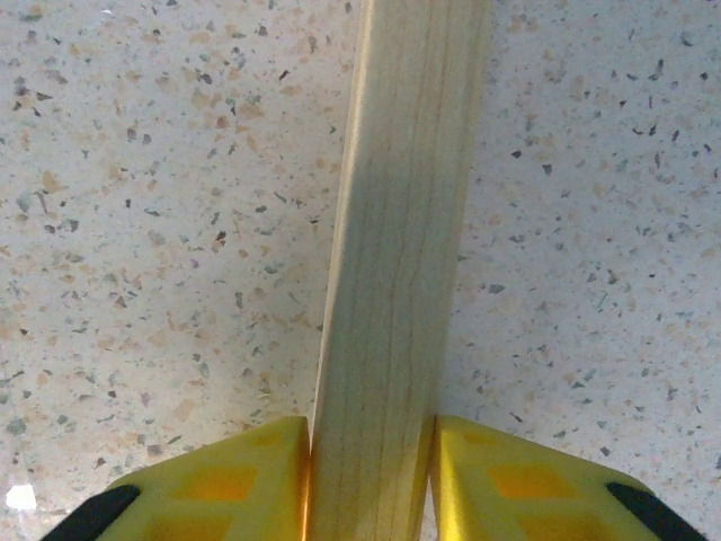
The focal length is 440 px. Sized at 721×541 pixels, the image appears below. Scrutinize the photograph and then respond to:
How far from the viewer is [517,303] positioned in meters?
0.106

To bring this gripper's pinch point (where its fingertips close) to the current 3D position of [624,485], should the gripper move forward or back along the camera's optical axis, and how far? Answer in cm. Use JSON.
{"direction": "back", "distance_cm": 3.1}

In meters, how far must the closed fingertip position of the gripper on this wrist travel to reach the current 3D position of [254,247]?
0.048

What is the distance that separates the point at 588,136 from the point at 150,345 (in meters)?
0.113

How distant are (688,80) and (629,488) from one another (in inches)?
3.97

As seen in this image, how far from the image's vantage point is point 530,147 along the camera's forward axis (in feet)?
0.341

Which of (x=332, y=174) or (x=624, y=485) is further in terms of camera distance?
(x=332, y=174)

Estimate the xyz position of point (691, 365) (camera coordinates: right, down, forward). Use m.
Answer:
(0.086, 0.024, 0.114)

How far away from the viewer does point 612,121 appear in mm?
106

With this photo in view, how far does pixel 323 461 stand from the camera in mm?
84

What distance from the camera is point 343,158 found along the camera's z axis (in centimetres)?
9.3

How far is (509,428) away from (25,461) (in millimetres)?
111

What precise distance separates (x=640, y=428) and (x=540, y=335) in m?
0.039

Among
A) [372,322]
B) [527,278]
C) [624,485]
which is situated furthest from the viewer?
[527,278]

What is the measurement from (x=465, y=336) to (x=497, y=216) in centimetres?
2.9

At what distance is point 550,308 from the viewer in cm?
10.8

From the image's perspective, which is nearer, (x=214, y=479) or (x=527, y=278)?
(x=214, y=479)

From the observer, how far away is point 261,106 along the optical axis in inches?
3.75

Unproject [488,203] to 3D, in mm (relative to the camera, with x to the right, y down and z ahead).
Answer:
(30, -17, 104)

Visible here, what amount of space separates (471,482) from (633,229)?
0.262 feet

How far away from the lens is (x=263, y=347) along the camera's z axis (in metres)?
0.099

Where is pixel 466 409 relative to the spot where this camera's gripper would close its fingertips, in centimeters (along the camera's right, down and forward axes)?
(2.4, -0.2, 1.4)

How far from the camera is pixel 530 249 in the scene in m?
0.106

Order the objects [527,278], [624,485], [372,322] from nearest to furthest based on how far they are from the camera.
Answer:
[624,485] → [372,322] → [527,278]

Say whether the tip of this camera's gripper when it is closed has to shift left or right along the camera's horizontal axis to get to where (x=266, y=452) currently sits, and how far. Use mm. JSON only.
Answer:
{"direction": "left", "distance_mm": 17}

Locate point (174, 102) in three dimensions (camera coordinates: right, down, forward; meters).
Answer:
(-0.040, -0.037, 0.093)

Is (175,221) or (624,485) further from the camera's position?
(175,221)
